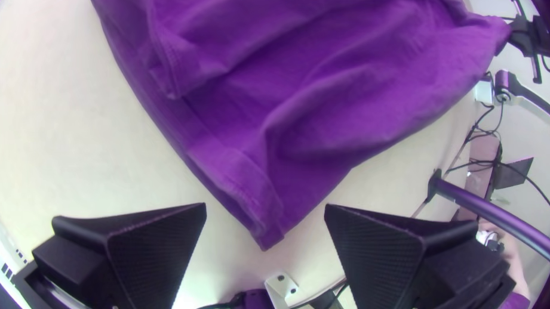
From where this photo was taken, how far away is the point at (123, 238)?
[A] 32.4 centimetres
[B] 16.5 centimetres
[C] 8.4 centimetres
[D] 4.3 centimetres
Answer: [D]
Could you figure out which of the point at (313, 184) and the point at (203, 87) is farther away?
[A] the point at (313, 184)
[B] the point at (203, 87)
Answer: [A]
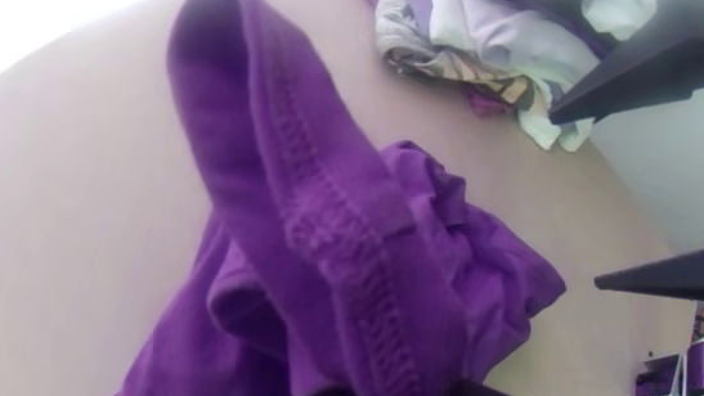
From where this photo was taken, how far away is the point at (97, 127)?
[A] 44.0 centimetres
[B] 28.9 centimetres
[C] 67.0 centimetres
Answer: [B]
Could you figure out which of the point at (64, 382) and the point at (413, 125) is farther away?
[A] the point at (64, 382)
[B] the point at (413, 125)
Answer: [B]
